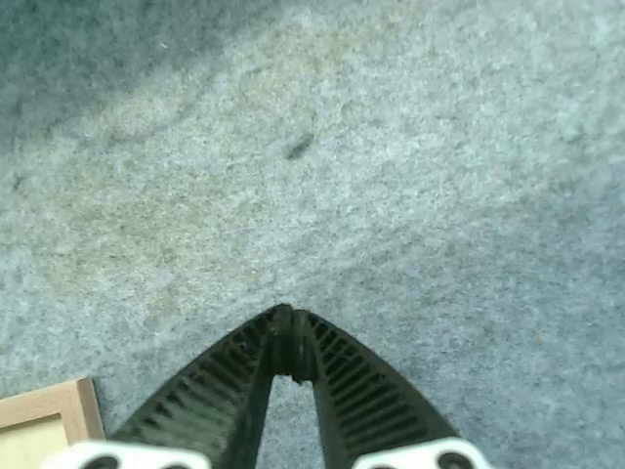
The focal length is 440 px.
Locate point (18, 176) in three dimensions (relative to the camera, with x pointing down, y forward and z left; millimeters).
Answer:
(-25, 189, 131)

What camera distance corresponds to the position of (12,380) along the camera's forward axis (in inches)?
7.18

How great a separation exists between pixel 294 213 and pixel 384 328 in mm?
55

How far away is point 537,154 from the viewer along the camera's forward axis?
0.16 metres

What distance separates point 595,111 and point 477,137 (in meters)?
0.04

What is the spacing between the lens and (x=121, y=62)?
0.610 feet

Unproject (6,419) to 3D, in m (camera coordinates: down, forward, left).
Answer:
(0.073, 0.172, 0.125)

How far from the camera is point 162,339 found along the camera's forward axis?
0.17 metres

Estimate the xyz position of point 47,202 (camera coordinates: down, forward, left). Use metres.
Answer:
(-0.014, 0.186, 0.116)

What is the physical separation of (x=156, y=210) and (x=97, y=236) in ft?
0.09

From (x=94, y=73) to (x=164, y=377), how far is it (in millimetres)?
130

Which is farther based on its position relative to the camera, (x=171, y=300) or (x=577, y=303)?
(x=171, y=300)

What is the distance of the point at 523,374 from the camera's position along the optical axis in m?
0.15

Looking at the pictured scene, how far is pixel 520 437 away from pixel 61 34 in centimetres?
24.4

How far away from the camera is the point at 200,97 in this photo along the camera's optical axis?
17.9 centimetres

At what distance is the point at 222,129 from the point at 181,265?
2.23 inches

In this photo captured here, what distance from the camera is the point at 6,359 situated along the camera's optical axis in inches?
7.23

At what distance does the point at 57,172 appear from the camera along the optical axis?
0.19 meters

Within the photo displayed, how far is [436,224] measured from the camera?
16.3cm

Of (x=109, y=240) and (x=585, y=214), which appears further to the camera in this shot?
(x=109, y=240)
